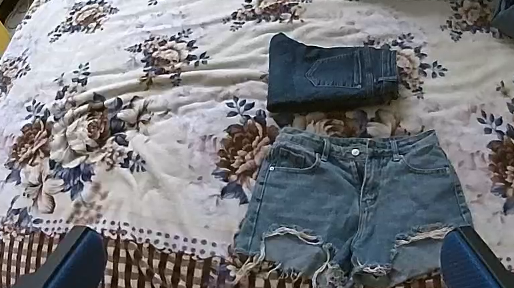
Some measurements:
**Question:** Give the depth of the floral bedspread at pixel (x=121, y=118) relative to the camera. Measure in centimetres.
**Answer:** Roughly 90.6cm from the viewpoint.

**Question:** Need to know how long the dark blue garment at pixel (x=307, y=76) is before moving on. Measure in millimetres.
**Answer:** It's 287mm long.

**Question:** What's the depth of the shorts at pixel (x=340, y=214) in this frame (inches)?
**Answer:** Approximately 28.7in.

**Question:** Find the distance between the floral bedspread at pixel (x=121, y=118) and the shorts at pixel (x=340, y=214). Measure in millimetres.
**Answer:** Just about 536mm.

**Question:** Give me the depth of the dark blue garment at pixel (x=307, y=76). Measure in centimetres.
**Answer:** Depth: 89.9cm.

